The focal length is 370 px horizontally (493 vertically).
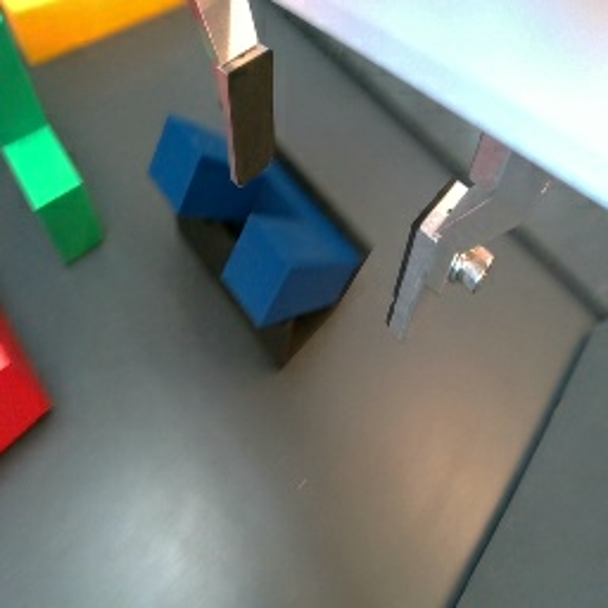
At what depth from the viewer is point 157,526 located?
0.211 metres

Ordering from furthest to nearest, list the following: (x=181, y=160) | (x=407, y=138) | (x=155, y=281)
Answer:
(x=407, y=138)
(x=155, y=281)
(x=181, y=160)

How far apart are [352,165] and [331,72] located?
104mm

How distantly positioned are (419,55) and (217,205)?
17.6 cm

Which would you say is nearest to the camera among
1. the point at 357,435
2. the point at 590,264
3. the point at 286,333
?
the point at 286,333

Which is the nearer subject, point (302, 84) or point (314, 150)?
point (314, 150)

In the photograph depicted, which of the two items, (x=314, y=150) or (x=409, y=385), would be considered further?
(x=314, y=150)

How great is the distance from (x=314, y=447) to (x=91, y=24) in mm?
366

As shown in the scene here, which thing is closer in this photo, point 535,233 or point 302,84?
point 535,233

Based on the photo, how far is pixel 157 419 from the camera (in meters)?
0.234

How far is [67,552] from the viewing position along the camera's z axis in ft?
0.657

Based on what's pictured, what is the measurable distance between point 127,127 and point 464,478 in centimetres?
34.2

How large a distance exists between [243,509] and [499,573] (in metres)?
0.149

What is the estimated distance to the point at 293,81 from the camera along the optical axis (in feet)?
1.250

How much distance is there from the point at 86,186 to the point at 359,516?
10.88 inches

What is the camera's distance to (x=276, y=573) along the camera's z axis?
0.686 feet

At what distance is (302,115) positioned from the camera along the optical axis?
363 mm

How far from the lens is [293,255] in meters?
0.186

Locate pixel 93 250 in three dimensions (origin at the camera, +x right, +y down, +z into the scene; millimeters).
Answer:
(-151, -31, 274)

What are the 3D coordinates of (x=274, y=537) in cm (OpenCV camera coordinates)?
(-1.3, 10.1, 21.6)

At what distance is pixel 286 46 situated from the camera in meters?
0.403

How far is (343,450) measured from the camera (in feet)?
0.792

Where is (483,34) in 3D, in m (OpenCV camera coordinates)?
(0.032, -0.035, 0.063)
